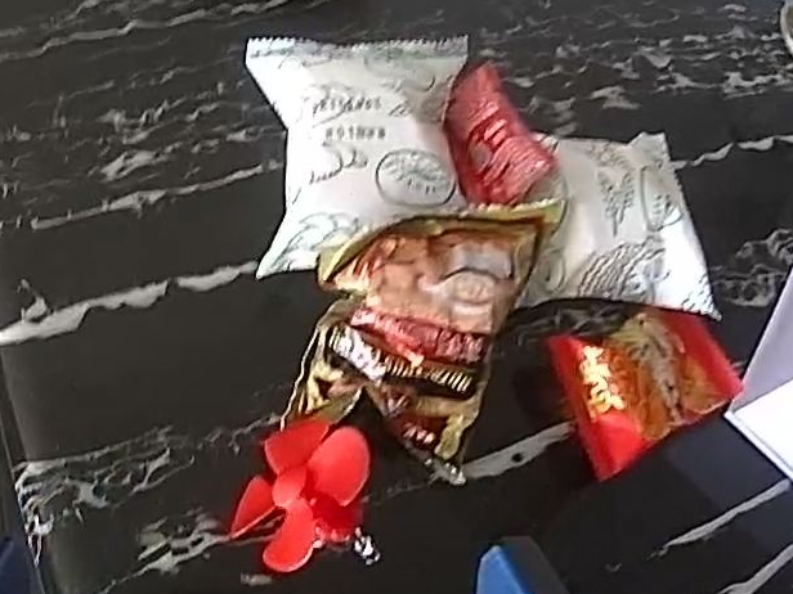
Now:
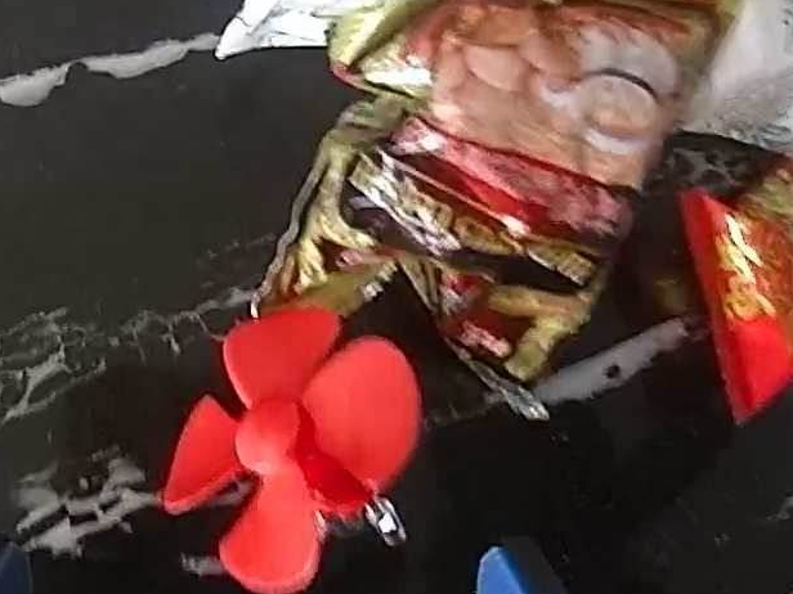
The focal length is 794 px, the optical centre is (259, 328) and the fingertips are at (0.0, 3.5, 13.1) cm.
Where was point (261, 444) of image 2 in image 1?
[285, 491]
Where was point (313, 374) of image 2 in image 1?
[314, 450]
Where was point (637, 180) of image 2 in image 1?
[490, 328]
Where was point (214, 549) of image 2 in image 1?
[260, 566]
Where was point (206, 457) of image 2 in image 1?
[254, 504]
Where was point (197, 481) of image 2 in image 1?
[249, 518]
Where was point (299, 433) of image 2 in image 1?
[306, 483]
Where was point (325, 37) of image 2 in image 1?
[315, 263]
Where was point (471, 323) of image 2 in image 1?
[409, 423]
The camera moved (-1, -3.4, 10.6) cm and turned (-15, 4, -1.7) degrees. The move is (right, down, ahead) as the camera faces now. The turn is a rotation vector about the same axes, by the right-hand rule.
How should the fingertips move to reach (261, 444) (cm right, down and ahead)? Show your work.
Same point in image 1: (285, 491)
Lens distortion: small
Corrected for the turn = (285, 491) rotated by (15, -4, 1.7) degrees = (228, 281)
Disparity in y = 281 − 444 = -163 px
Pixels from centre = 281 − 328 = -47 px
Depth = (focal length × move down − pixels from centre × move ahead) ÷ disparity = (794 × (-3.4) − (-47) × 10.6) ÷ (-163) = (-2699.6 − (-498.2)) ÷ (-163) = -2201.4 ÷ (-163) = 13.5 cm
Right of the camera = (x − centre x) × depth ÷ focal length = (261 − 259) × 13.5 ÷ 794 = 0.0 cm
Down from the camera = (y − centre y) × depth ÷ focal length = (444 − 328) × 13.5 ÷ 794 = 2.0 cm
From the fingertips = (right, down, depth) − fingertips = (0.0, 2.0, 13.5) − (0.0, 3.5, 13.1) = (0.0, -1.5, 0.4) cm
Between the fingers? maybe
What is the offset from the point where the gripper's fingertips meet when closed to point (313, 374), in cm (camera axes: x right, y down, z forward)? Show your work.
Same point in image 1: (314, 450)
Lens distortion: small
Corrected for the turn = (314, 450) rotated by (15, -4, 1.7) degrees = (257, 241)
Disparity in y = 241 − 374 = -133 px
Pixels from centre = 241 − 328 = -87 px
Depth = (focal length × move down − pixels from centre × move ahead) ÷ disparity = (794 × (-3.4) − (-87) × 10.6) ÷ (-133) = (-2699.6 − (-922.2)) ÷ (-133) = -1777.4 ÷ (-133) = 13.4 cm
Right of the camera = (x − centre x) × depth ÷ focal length = (313 − 259) × 13.4 ÷ 794 = 0.9 cm
Down from the camera = (y − centre y) × depth ÷ focal length = (374 − 328) × 13.4 ÷ 794 = 0.8 cm
From the fingertips = (right, down, depth) − fingertips = (0.9, 0.8, 13.4) − (0.0, 3.5, 13.1) = (0.9, -2.7, 0.3) cm
Between the fingers? no
